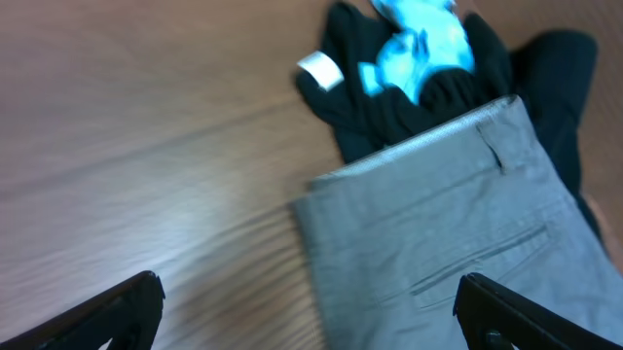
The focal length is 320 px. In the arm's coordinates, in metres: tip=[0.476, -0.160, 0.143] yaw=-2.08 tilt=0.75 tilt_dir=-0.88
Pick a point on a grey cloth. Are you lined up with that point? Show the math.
Grey cloth: pixel (453, 205)
Going straight down, the gripper lands at: (243, 269)
Error right in the picture ≈ 0.156 m
Error up in the picture ≈ 0.051 m
Picture right, in the arm's axes = (cos(yaw), sin(yaw)) = (cos(-2.08), sin(-2.08)) = (-0.487, -0.873)
Picture up, in the arm's axes = (-sin(yaw), cos(yaw)) = (0.873, -0.487)
Move = error right · picture right + error up · picture up = 0.156 · (-0.487, -0.873) + 0.051 · (0.873, -0.487) = (-0.031, -0.161) m
Goal = tip + move = (0.476, -0.160) + (-0.031, -0.161) = (0.445, -0.321) m
Distance to move = √((-0.031)² + (-0.161)²) = 0.164 m
Lined up (within 0.02 m)? 0.164 ≥ 0.02, so no
